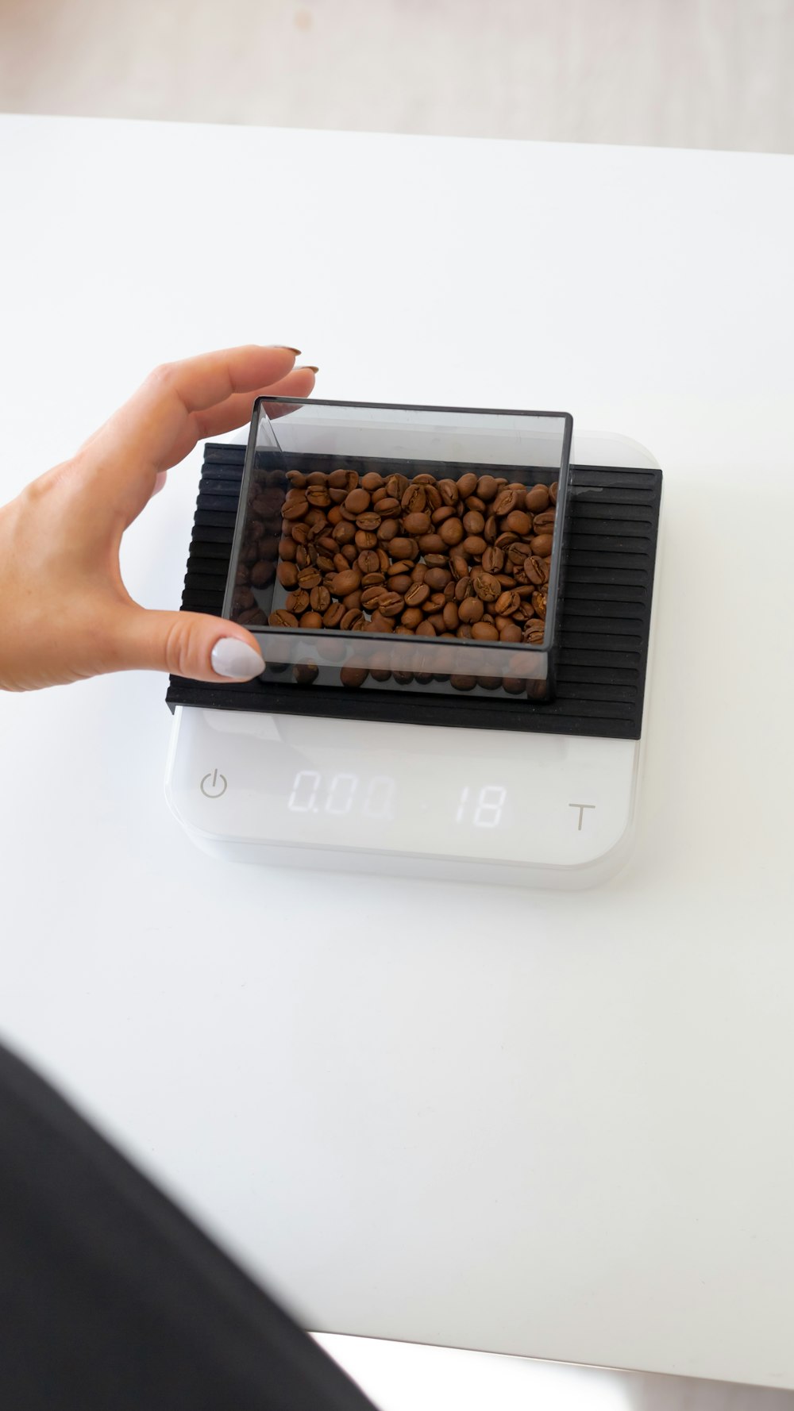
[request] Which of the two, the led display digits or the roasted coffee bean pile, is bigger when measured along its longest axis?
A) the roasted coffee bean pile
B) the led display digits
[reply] A)
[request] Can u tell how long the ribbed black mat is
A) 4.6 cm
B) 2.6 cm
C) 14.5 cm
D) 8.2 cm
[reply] C)
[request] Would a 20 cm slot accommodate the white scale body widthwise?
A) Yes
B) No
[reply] A)
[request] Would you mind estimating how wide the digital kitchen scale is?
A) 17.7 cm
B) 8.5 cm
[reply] A)
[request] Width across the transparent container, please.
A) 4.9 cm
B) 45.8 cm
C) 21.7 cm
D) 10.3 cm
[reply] D)
